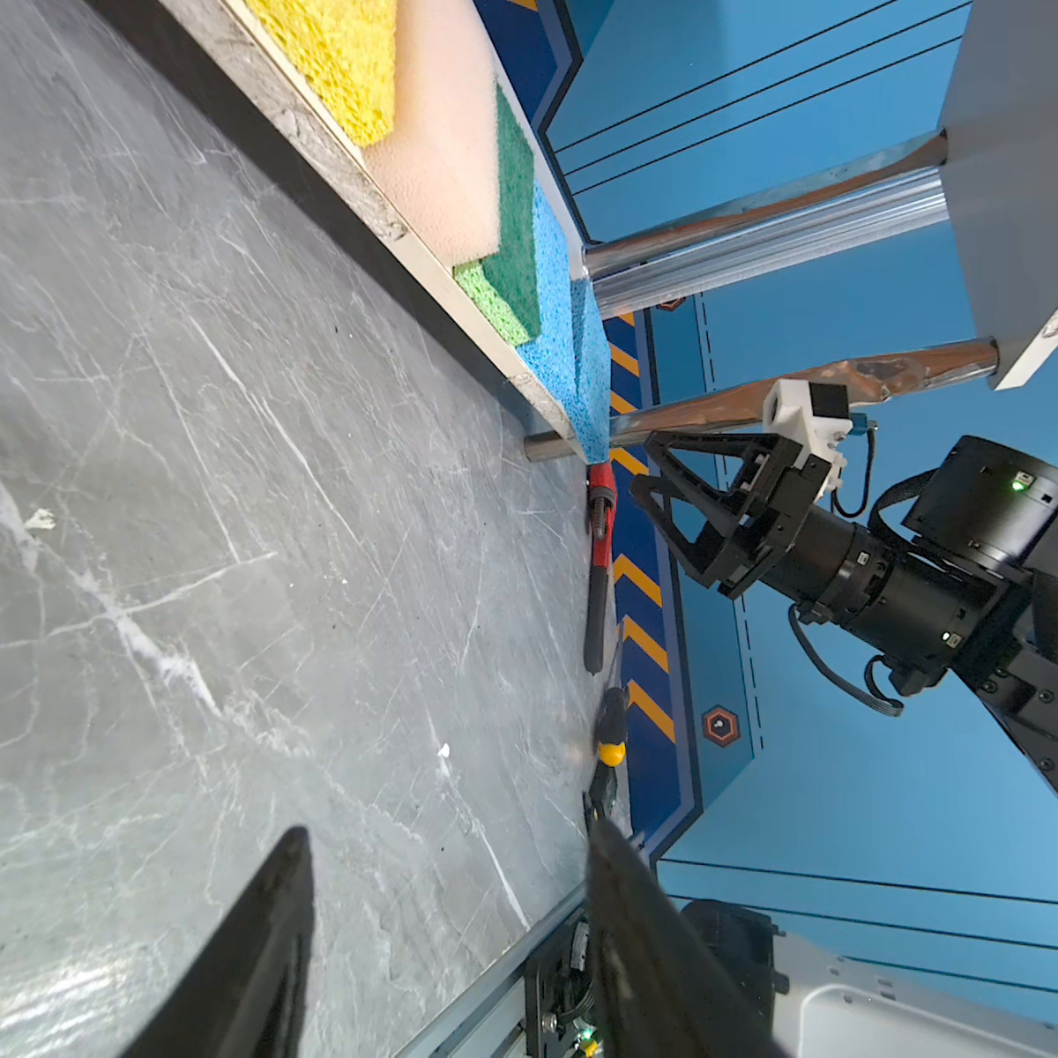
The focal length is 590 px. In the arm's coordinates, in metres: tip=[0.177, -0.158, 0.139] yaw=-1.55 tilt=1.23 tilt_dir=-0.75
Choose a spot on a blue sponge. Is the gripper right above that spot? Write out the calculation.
Blue sponge: pixel (558, 354)
Where the gripper would land: (10, 800)
Offset right in the image ≈ 0.237 m
Offset up in the image ≈ 0.220 m
Image right, in the arm's axes = (cos(yaw), sin(yaw)) = (cos(-1.55), sin(-1.55)) = (0.021, -1.000)
Image up, in the arm's axes = (-sin(yaw), cos(yaw)) = (1.000, 0.021)
Move = offset right × image right + offset up × image up = 0.237 × (0.021, -1.000) + 0.220 × (1.000, 0.021) = (0.225, -0.232) m
Goal = tip + move = (0.177, -0.158) + (0.225, -0.232) = (0.402, -0.390) m
Length of the move = √(0.225² + (-0.232)²) = 0.323 m
Lined up (within 0.02 m)? 0.323 ≥ 0.02, so no
